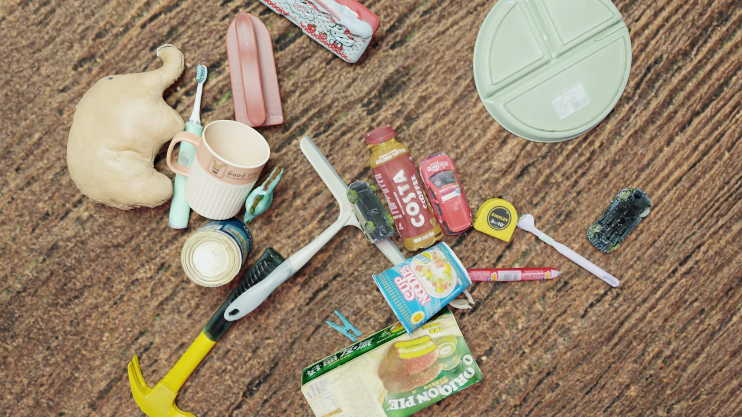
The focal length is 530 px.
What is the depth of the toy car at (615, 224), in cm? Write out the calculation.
Opposite edges: (644, 191), (596, 248)
True size ≈ 10.9 cm
Size in pixels = √((644 - 596)² + (248 - 191)²) = 75 px
Depth = focal length × true size / size in pixels = 530 × 10.9 / 75 = 77.0 cm
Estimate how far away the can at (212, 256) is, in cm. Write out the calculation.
Opposite edges: (181, 251), (250, 251)
True size ≈ 9.2 cm
Size in pixels = 250 - 181 = 69 px
Depth = focal length × true size / size in pixels = 530 × 9.2 / 69 = 70.7 cm
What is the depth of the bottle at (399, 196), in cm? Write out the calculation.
Opposite edges: (376, 127), (427, 247)
True size ≈ 18.0 cm
Size in pixels = √((427 - 376)² + (247 - 127)²) = 130 px
Depth = focal length × true size / size in pixels = 530 × 18.0 / 130 = 73.4 cm
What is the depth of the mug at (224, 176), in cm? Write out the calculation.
Opposite edges: (166, 158), (269, 158)
True size ≈ 13.2 cm
Size in pixels = 269 - 166 = 103 px
Depth = focal length × true size / size in pixels = 530 × 13.2 / 103 = 67.9 cm
